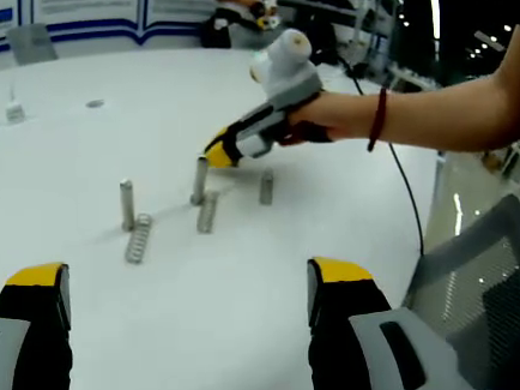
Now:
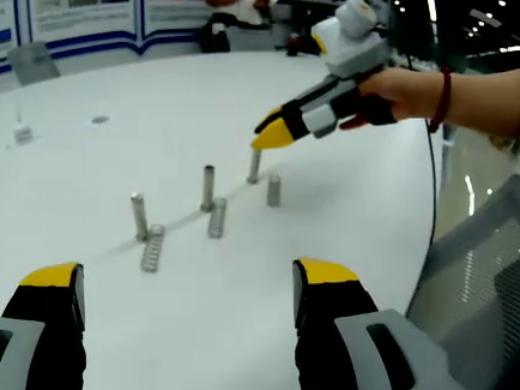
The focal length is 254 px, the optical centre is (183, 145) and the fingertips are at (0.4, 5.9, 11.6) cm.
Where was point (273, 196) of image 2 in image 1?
[266, 193]
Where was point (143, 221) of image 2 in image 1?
[130, 209]
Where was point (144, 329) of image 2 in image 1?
[127, 322]
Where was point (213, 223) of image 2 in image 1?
[203, 217]
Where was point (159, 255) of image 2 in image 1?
[145, 246]
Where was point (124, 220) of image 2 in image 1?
[112, 207]
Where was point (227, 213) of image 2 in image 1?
[217, 207]
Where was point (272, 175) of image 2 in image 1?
[265, 173]
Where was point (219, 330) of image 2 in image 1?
[206, 327]
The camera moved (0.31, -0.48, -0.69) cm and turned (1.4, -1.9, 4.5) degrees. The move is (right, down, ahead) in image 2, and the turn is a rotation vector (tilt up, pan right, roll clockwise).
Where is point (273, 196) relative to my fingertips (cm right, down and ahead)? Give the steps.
Same point in image 1: (266, 193)
Lens distortion: small
Without the rotation = (266, 193) rotated by (-1.4, 1.9, -4.5) degrees = (280, 193)
Disparity in x = 280 - 273 = 7 px, too small to triangulate
Depth ~ 30.1 cm
Right of the camera ~ 11.4 cm
Down from the camera ~ 6.4 cm
From the fingertips = (right, down, depth) - fingertips = (11.4, 6.4, 30.1) - (0.4, 5.9, 11.6) = (11.0, 0.5, 18.5) cm
Between the fingers? no
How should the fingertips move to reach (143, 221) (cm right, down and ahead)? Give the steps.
Same point in image 1: (130, 209)
Lens distortion: small
Without the rotation = (130, 209) rotated by (-1.4, 1.9, -4.5) degrees = (144, 219)
Disparity in y = 219 - 221 = -2 px, too small to triangulate
Depth ~ 23.9 cm
Right of the camera ~ -3.9 cm
Down from the camera ~ 7.5 cm
From the fingertips = (right, down, depth) - fingertips = (-3.9, 7.5, 23.9) - (0.4, 5.9, 11.6) = (-4.3, 1.6, 12.3) cm
Between the fingers? no
